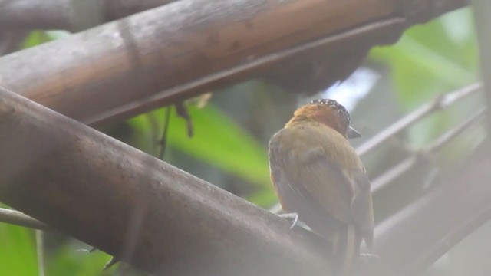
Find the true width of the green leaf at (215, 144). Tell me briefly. Just about 2.6 cm.
